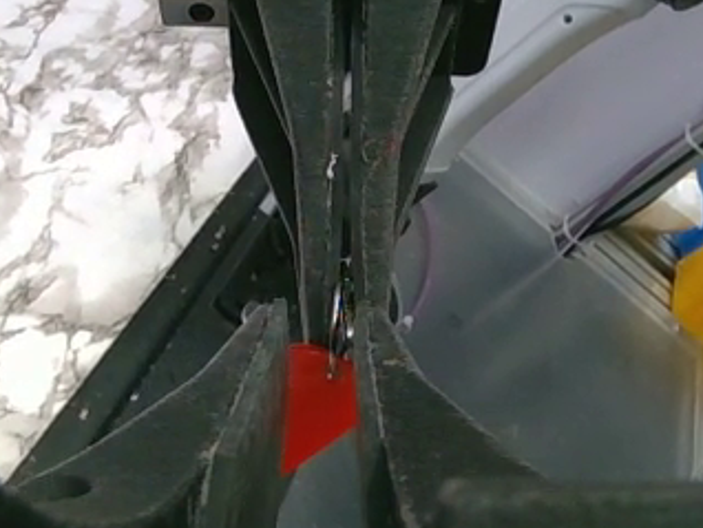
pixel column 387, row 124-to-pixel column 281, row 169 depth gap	1.4 inches
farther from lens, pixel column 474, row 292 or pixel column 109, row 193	Pixel column 474, row 292
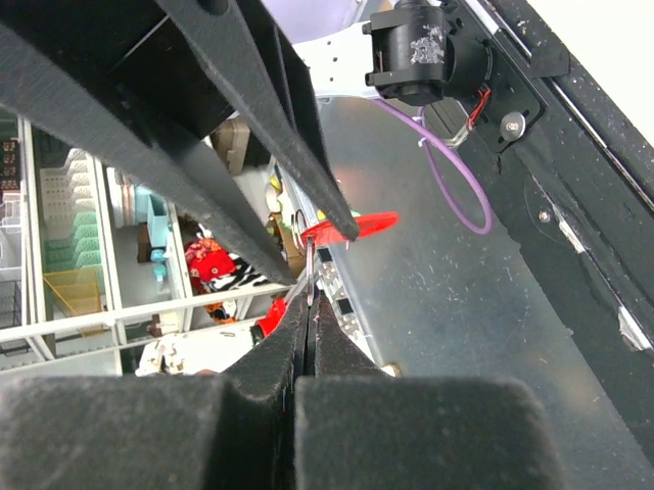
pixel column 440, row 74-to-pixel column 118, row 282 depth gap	57.1 inches
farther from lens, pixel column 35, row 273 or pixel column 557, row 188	Pixel column 35, row 273
